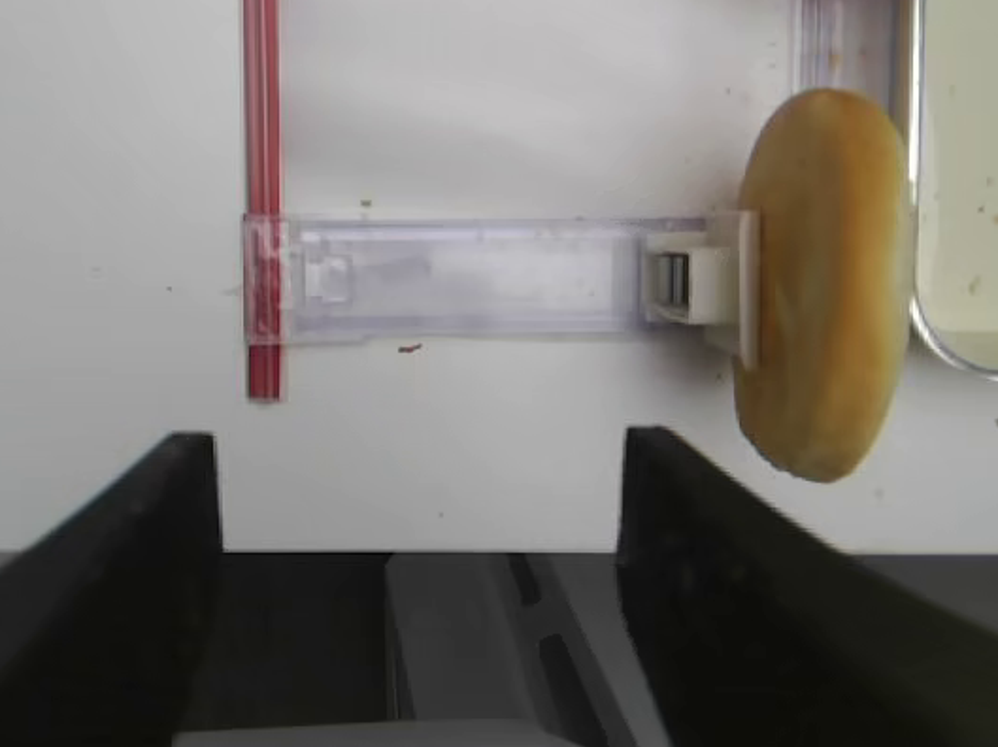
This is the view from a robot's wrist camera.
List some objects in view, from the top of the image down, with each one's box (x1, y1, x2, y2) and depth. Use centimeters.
1. brown bread roll: [736, 91, 913, 483], 20.3 cm
2. clear plastic strip: [243, 217, 704, 347], 28.2 cm

